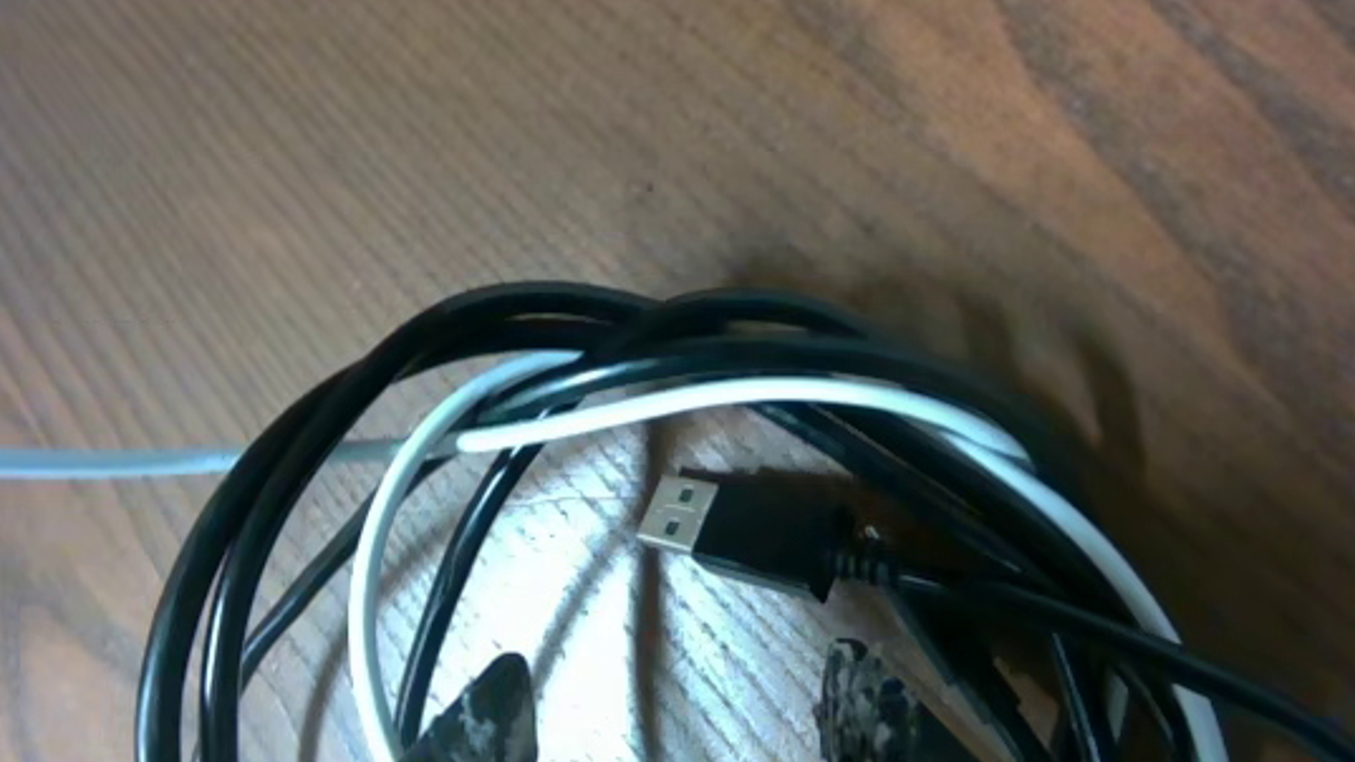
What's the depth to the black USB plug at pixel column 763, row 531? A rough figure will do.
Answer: Approx. 13 centimetres
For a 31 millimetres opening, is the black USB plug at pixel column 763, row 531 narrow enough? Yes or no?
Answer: Yes
